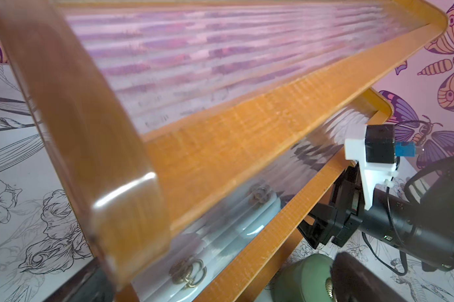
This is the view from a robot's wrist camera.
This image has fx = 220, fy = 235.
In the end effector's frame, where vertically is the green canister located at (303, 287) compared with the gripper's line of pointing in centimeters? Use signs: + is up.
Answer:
-18.4
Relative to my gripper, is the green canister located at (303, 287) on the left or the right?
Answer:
right
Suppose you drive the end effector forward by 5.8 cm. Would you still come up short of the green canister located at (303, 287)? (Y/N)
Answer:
Y.
